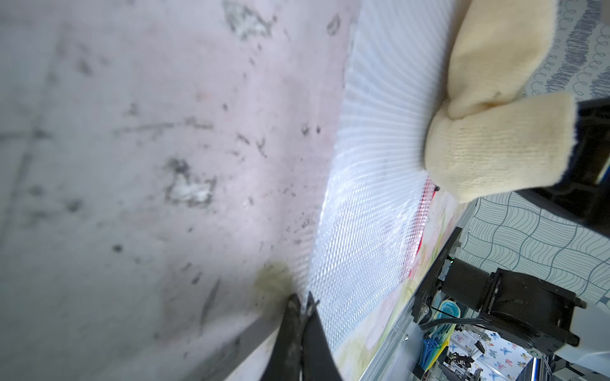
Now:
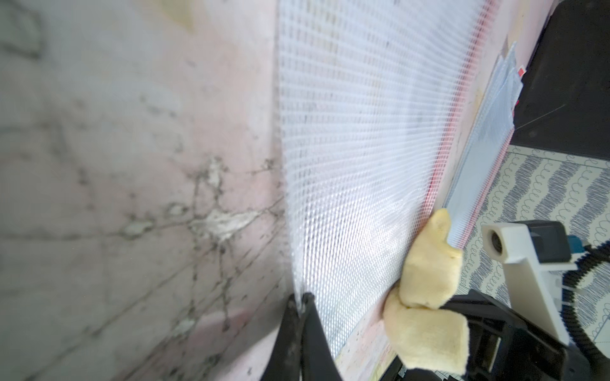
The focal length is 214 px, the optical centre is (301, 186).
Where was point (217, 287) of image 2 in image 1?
moved
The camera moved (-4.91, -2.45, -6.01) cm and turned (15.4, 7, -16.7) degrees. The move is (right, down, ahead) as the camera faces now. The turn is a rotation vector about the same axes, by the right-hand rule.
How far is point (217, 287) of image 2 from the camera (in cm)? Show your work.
In image 1: it moved, so can't triangulate
Depth ≈ 6.6 cm
